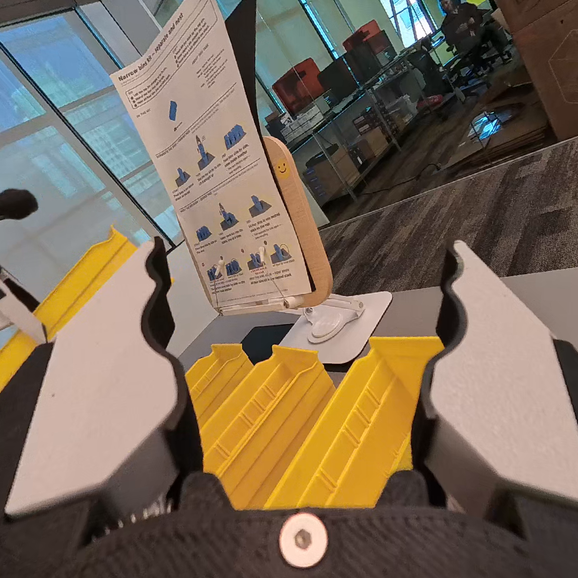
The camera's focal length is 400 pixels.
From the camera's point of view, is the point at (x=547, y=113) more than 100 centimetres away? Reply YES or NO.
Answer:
YES
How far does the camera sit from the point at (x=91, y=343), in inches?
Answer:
3.5 inches
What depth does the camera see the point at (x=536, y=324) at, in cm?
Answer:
8.7 centimetres
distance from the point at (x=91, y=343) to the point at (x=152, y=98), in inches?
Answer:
26.7 inches
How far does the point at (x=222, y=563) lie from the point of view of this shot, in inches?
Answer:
2.0 inches
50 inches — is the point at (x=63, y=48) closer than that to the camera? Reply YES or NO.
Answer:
NO
